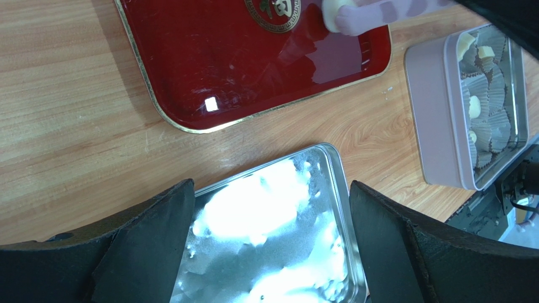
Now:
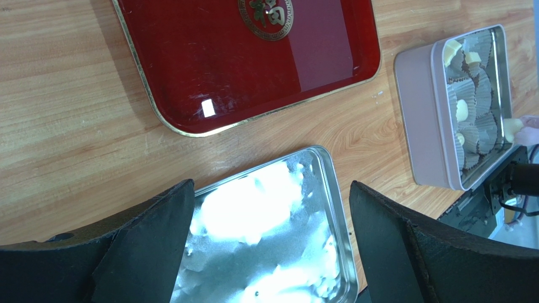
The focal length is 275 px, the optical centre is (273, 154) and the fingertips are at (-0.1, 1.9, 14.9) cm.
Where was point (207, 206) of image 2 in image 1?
[210, 206]
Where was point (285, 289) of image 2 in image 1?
[291, 291]
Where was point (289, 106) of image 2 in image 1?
[296, 101]
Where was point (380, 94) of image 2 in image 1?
[389, 90]
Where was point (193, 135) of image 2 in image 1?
[196, 132]
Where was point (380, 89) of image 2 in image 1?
[390, 85]
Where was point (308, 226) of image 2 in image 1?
[315, 226]
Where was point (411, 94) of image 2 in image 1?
[422, 89]
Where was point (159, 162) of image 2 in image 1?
[160, 160]
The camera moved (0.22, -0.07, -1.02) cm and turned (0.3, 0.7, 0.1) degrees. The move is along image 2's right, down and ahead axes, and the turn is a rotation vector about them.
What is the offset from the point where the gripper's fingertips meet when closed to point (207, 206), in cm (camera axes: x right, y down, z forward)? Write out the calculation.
In image 1: (210, 206)
Lens distortion: small
Corrected for the turn = (210, 206) rotated by (-0.3, -0.7, -0.1) degrees = (206, 208)
Shift in y = 208 - 206 = 2 px, too small to triangulate
Depth by eye: about 21.2 cm
Right of the camera = (x - centre x) * depth / focal length = (207 - 273) * 21.2 / 275 = -5.1 cm
Down from the camera = (y - centre y) * depth / focal length = (206 - 154) * 21.2 / 275 = 4.0 cm
From the fingertips = (right, down, depth) - fingertips = (-5.1, 4.0, 21.2) - (-0.1, 1.9, 14.9) = (-5.0, 2.1, 6.3) cm
Between the fingers? no
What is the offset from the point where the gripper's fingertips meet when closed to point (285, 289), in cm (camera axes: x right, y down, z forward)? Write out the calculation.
In image 1: (291, 291)
Lens distortion: small
Corrected for the turn = (291, 291) rotated by (-0.3, -0.7, -0.1) degrees = (288, 293)
Shift in y = 293 - 289 = 4 px, too small to triangulate
Depth by eye: about 25.6 cm
Right of the camera = (x - centre x) * depth / focal length = (285 - 273) * 25.6 / 275 = 1.1 cm
Down from the camera = (y - centre y) * depth / focal length = (289 - 154) * 25.6 / 275 = 12.6 cm
From the fingertips = (right, down, depth) - fingertips = (1.1, 12.6, 25.6) - (-0.1, 1.9, 14.9) = (1.2, 10.7, 10.7) cm
Between the fingers? no
